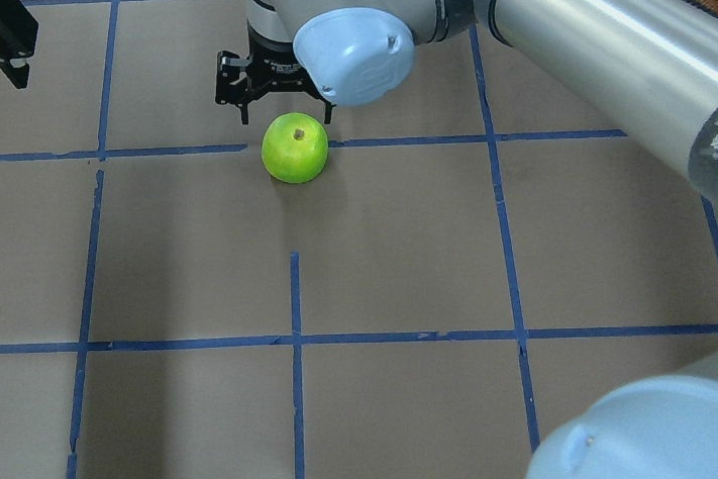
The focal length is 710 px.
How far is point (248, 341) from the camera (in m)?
0.790
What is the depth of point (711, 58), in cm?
34.6
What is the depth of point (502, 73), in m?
0.909
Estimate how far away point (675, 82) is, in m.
0.355
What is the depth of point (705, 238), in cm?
80.2
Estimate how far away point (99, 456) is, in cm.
74.4
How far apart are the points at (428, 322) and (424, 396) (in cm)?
8.0
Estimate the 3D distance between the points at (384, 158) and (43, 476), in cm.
52.0
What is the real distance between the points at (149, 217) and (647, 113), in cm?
60.9
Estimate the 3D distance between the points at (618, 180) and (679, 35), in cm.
52.3
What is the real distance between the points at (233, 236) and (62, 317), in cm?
21.7
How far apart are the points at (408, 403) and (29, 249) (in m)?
0.472
